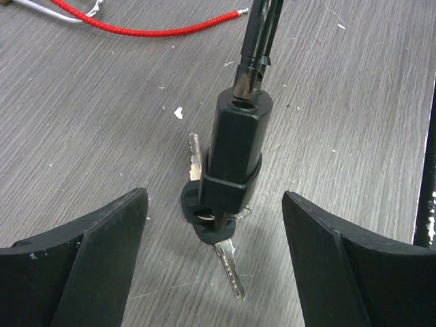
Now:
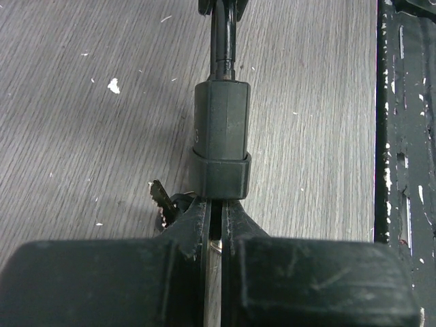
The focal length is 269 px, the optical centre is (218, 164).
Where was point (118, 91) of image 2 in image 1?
[181, 117]
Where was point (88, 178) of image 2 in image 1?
[147, 181]
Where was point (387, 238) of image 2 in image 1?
hidden
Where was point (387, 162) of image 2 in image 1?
[432, 211]
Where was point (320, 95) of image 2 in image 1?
[362, 136]
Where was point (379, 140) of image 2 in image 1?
[425, 187]
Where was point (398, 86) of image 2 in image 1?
out of view
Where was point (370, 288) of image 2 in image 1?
on the gripper
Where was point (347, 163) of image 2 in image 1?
[383, 205]
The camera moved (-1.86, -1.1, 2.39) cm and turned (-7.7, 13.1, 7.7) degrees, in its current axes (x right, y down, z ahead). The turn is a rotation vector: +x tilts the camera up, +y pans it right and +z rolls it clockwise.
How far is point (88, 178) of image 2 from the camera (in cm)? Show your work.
Same point in image 1: (147, 181)
Lens distortion: small
Corrected for the turn = (147, 181) rotated by (7.7, -13.1, -7.7) degrees = (77, 159)
Disparity in y = 159 - 178 = -19 px
Pixels from centre = 159 - 164 = -5 px
Depth = (focal length × move down - pixels from centre × move ahead) / disparity = (269 × (-1.1) - (-5) × 2.39) / (-19) = (-295.9 - (-11.95)) / (-19) = -283.95 / (-19) = 14.9 cm
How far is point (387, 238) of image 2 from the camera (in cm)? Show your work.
Same point in image 1: hidden, so can't triangulate
Depth ≈ 18.4 cm
